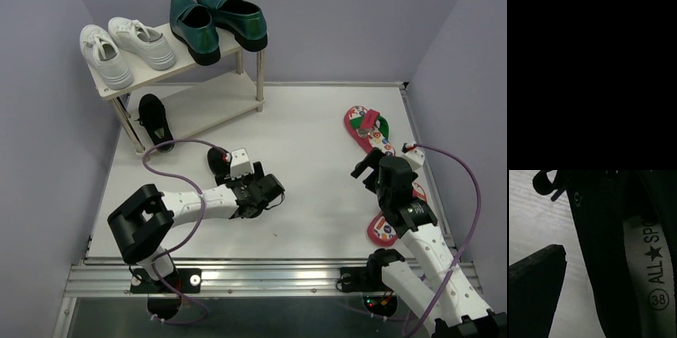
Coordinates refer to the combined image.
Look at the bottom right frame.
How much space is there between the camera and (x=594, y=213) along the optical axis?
0.173 metres

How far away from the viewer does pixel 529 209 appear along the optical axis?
0.225m

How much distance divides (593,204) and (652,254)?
4.8 centimetres

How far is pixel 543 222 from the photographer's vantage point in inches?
8.79

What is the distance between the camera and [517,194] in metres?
0.226

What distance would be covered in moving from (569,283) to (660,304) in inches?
2.45

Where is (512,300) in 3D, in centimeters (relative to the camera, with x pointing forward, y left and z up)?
(11.0, 2.4, -1.4)

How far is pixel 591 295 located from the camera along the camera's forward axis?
21.7cm

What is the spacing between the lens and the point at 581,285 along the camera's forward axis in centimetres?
21.8

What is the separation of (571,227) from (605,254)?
5.5 centimetres

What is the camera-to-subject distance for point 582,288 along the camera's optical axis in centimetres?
21.8

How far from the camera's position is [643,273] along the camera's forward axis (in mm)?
193

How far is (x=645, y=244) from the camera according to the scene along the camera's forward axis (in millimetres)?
192

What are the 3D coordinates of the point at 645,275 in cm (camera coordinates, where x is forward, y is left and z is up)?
(19.3, -3.2, -1.3)

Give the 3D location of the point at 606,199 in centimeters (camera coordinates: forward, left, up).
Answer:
(16.7, -0.7, 2.8)
